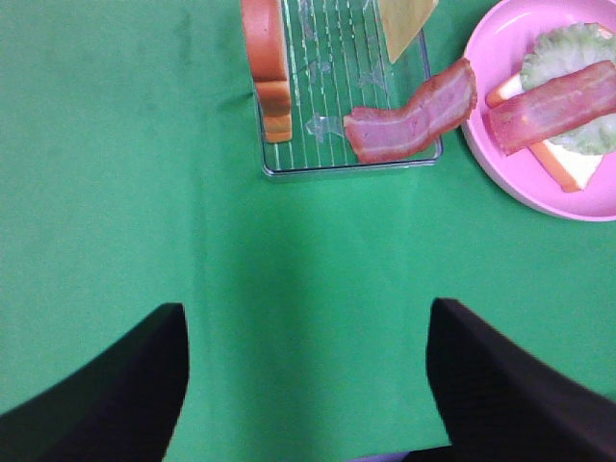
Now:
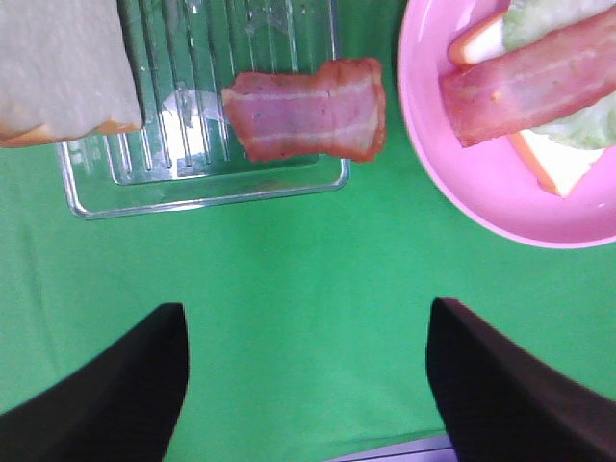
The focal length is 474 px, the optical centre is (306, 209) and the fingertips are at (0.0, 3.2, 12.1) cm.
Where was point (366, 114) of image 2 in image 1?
[460, 94]
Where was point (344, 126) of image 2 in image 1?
[439, 116]
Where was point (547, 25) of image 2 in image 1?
[547, 77]
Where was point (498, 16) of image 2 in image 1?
[515, 74]
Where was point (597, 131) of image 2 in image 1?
[594, 142]
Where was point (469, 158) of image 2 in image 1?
[509, 164]
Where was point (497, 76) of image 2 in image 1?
[523, 105]
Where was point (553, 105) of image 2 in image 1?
[562, 122]
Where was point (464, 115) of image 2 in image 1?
[505, 132]
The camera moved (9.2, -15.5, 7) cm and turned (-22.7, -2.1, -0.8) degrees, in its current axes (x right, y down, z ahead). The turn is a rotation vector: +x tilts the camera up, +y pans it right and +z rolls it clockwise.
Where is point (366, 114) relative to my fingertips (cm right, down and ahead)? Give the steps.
In image 1: (460, 94)
Lens distortion: small
With the camera's turn undone = (460, 94) rotated by (22.7, 2.1, 0.8) degrees = (517, -140)
Shift in y = -140 - 114 = -254 px
Pixels from centre = -140 - 209 = -349 px
Depth = (focal length * move down - pixels from centre * move ahead) / shift = (474 * (-15.5) - (-349) * 7) / (-254) = (-7347 - (-2443)) / (-254) = -4904 / (-254) = 19.3 cm
Right of the camera = (x - centre x) * depth / focal length = (366 - 306) * 19.3 / 474 = 2.4 cm
Down from the camera = (y - centre y) * depth / focal length = (114 - 209) * 19.3 / 474 = -3.9 cm
From the fingertips = (right, down, depth) - fingertips = (2.4, -3.9, 19.3) - (0.0, 3.2, 12.1) = (2.4, -7.1, 7.2) cm
Between the fingers? no
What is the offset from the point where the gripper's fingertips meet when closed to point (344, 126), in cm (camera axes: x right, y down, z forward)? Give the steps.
In image 1: (439, 116)
Lens distortion: small
With the camera's turn undone = (439, 116) rotated by (22.7, 2.1, 0.8) degrees = (487, -109)
Shift in y = -109 - 126 = -235 px
Pixels from centre = -109 - 209 = -318 px
Depth = (focal length * move down - pixels from centre * move ahead) / shift = (474 * (-15.5) - (-318) * 7) / (-235) = (-7347 - (-2226)) / (-235) = -5121 / (-235) = 21.8 cm
Right of the camera = (x - centre x) * depth / focal length = (344 - 306) * 21.8 / 474 = 1.7 cm
Down from the camera = (y - centre y) * depth / focal length = (126 - 209) * 21.8 / 474 = -3.8 cm
From the fingertips = (right, down, depth) - fingertips = (1.7, -3.8, 21.8) - (0.0, 3.2, 12.1) = (1.7, -7.0, 9.7) cm
Between the fingers? no
